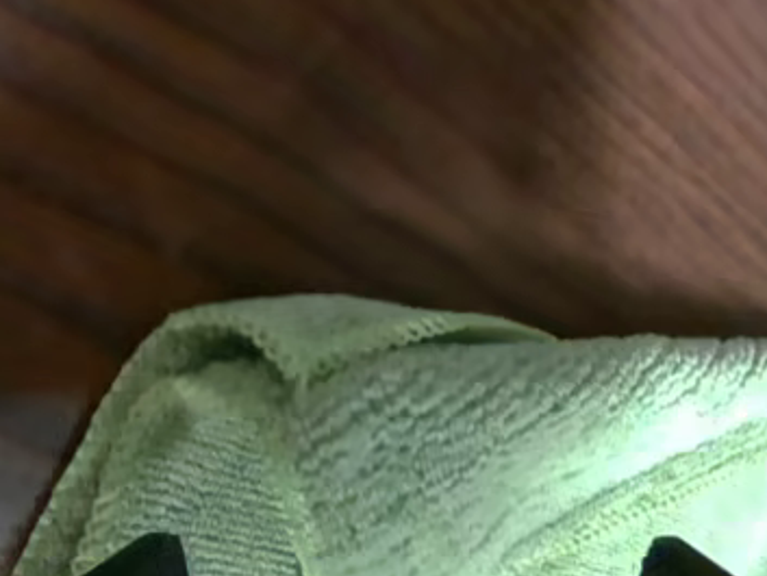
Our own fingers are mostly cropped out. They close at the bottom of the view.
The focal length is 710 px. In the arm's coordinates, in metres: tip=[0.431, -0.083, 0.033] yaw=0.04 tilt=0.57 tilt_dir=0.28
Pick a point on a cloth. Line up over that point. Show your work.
Cloth: at (416, 470)
Spot straight below the gripper: (351, 523)
Offset right in the picture ~ 0.013 m
Offset up in the picture ~ 0.004 m
Picture right, in the arm's axes = (cos(yaw), sin(yaw)) = (cos(0.04), sin(0.04)) = (0.999, 0.040)
Picture up, in the arm's axes = (-sin(yaw), cos(yaw)) = (-0.040, 0.999)
Move = offset right * picture right + offset up * picture up = 0.013 * (0.999, 0.040) + 0.004 * (-0.040, 0.999) = (0.013, 0.005) m
New position = tip + move = (0.431, -0.083) + (0.013, 0.005) = (0.444, -0.078) m
Length of the move = sqrt(0.013**2 + 0.005**2) = 0.014 m
Lined up to begin with (within 0.02 m)? 0.014 < 0.02, so yes
